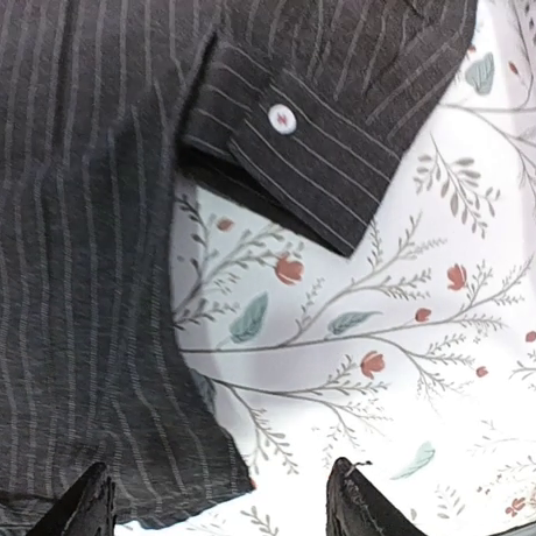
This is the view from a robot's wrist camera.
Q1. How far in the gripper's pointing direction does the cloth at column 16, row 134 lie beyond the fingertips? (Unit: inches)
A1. 4.5

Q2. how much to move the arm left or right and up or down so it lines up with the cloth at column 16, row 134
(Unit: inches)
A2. left by 3.7 and up by 3.1

